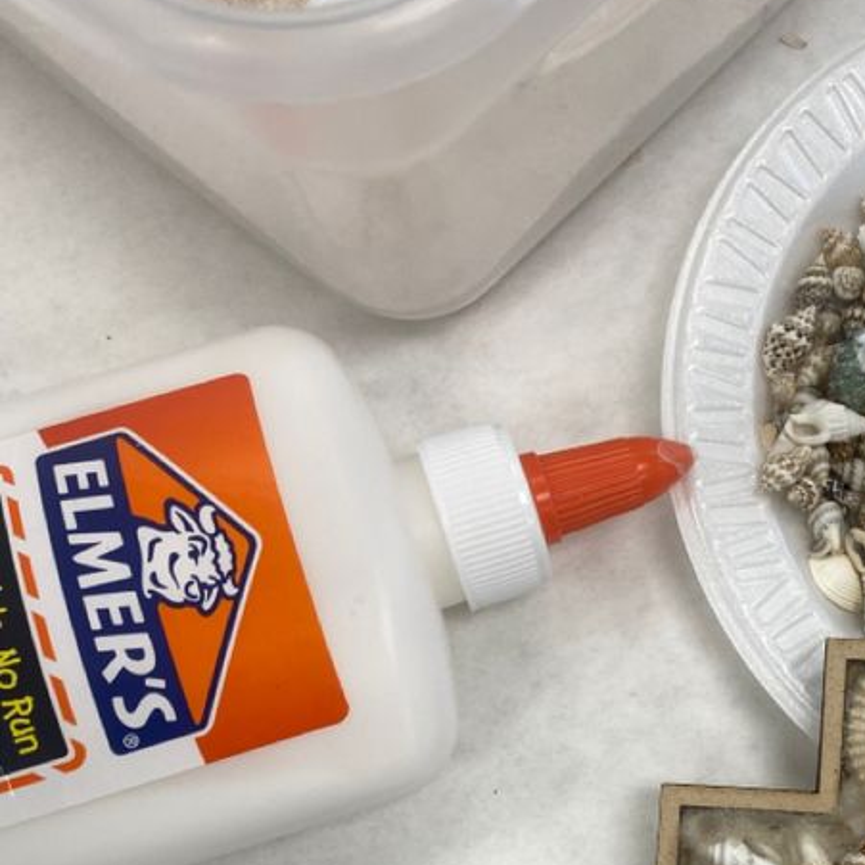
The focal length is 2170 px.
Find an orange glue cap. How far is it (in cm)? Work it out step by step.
Pixel: (528, 503)
Edges: (440, 534), (689, 447)
Span in the image = sqrt((689 - 440)^2 + (534 - 447)^2) = 264 px
Actual span: about 3.9 cm
Distance = focal length * actual span / span in the image = 2170 * 3.9 / 264 = 32.1 cm
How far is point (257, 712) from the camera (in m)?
0.299
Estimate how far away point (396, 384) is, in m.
0.350
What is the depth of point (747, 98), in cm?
35.8
